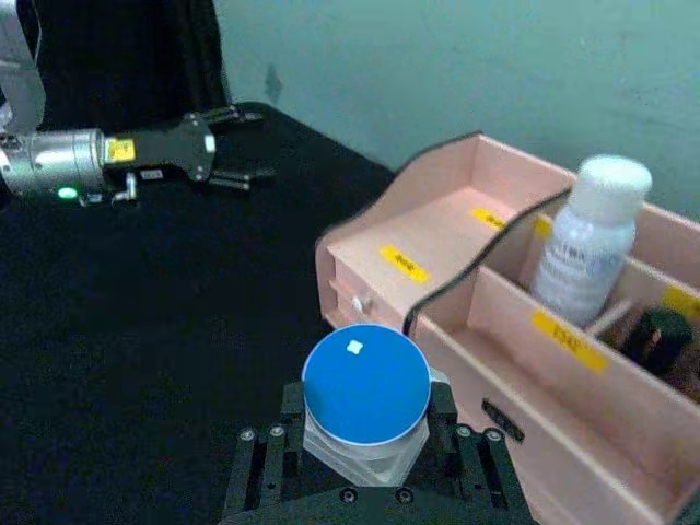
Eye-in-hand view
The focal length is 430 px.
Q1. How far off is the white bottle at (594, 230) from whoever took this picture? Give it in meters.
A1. 0.236

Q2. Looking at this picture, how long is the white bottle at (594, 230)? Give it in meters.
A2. 0.099

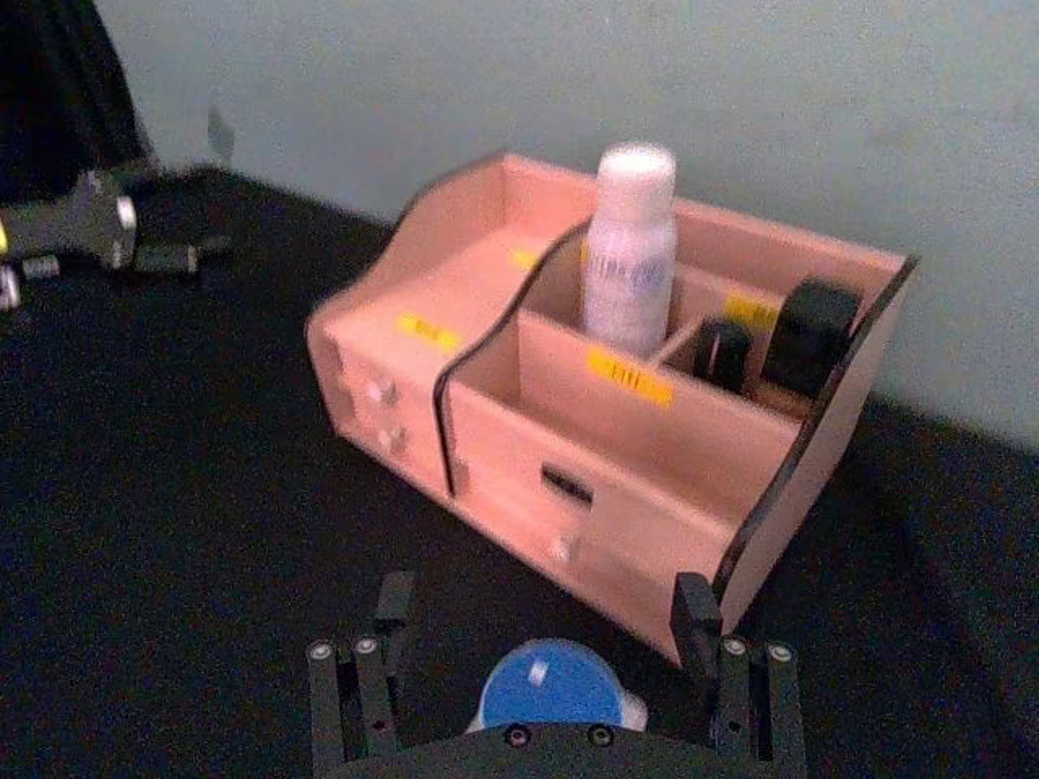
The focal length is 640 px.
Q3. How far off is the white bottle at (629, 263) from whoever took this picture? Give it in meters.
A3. 0.301

